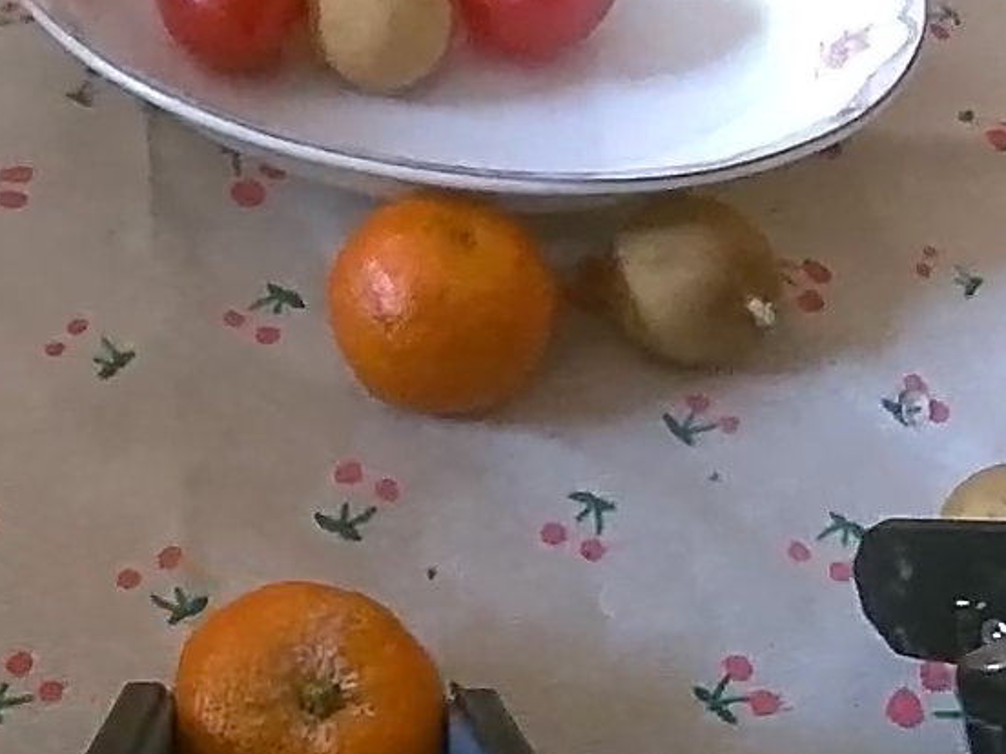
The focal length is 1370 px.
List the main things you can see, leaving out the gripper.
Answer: Two orange citrus fruits, an onion, a white plate, two round red items, pale roundish items, a black object, a patterned tablecloth
gripper aperture needed for the object located at <691, 277>, in meters?
Answer: 0.028 m.
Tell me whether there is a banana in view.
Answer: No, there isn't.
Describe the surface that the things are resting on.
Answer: They are on a table covering with a light background and a print of small red cherries with green leaves.
